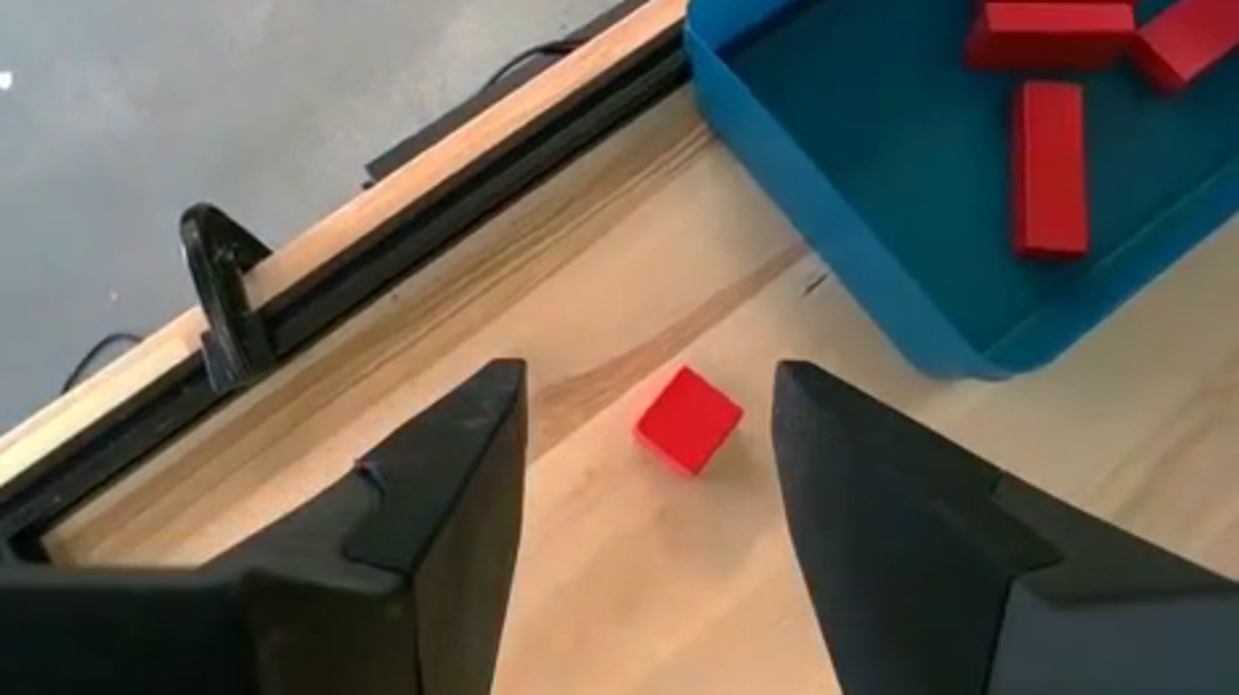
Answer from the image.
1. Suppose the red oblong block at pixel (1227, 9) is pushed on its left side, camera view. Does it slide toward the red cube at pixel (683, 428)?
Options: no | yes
no
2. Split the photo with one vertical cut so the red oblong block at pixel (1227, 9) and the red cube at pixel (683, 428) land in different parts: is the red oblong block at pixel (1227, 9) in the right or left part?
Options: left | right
right
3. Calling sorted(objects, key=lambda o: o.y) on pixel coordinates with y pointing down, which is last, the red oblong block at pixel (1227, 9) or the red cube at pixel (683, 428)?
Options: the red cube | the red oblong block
the red cube
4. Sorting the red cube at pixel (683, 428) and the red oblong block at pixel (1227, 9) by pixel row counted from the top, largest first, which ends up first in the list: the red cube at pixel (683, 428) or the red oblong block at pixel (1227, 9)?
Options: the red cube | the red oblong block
the red cube
